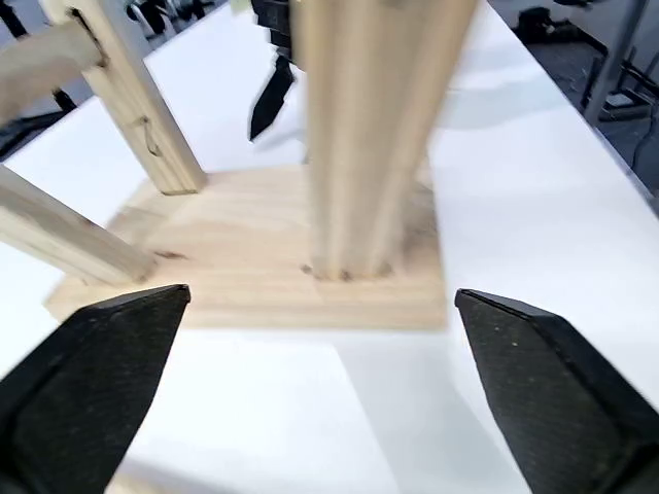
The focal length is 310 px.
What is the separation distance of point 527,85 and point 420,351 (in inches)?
12.35

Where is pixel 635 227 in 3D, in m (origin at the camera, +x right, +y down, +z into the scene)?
(0.183, -0.025, 0.186)

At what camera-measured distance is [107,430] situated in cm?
6.2

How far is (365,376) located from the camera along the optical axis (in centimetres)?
15.0

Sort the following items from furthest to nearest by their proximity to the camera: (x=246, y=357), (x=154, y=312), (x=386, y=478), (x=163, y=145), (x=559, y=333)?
(x=163, y=145) > (x=246, y=357) > (x=386, y=478) > (x=154, y=312) > (x=559, y=333)

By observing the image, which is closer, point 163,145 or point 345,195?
point 345,195

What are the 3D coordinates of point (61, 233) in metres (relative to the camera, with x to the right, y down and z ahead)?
(-0.134, -0.018, 0.156)

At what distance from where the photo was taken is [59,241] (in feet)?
0.52

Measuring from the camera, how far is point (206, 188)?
259 mm

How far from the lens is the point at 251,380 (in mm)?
156

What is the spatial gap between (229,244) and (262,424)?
4.49 inches

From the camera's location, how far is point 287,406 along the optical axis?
14.6 cm

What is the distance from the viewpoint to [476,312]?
0.09 metres

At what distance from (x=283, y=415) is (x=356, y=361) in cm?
4.2

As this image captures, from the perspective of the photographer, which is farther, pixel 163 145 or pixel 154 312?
pixel 163 145

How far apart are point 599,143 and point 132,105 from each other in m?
0.34

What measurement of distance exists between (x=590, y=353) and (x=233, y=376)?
14.6 cm

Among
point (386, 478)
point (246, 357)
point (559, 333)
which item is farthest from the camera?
point (246, 357)

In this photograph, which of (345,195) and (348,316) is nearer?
(345,195)

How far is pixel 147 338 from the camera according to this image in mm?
79

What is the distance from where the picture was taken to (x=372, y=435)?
134 mm

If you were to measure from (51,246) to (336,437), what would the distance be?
16.9cm

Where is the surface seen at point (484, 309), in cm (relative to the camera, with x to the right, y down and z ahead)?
(4.1, 1.1, 8.3)
